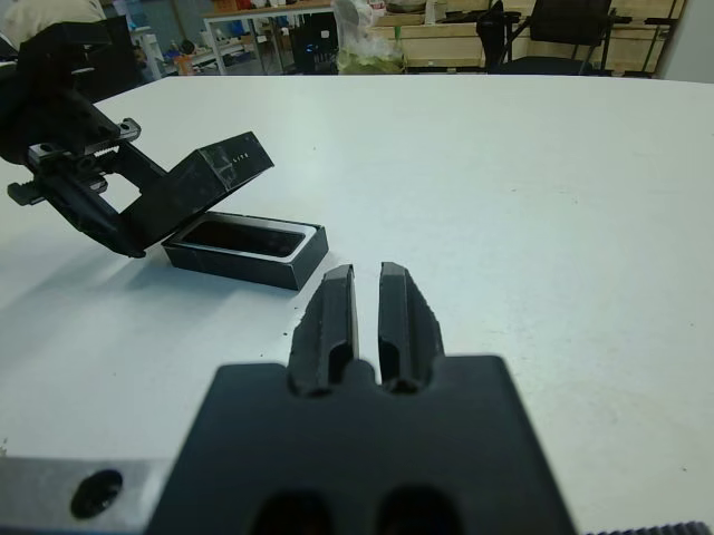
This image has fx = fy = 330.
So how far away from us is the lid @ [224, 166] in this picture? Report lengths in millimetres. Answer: Roughly 199 millimetres from the viewpoint.
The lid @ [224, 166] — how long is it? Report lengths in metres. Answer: around 0.104 metres
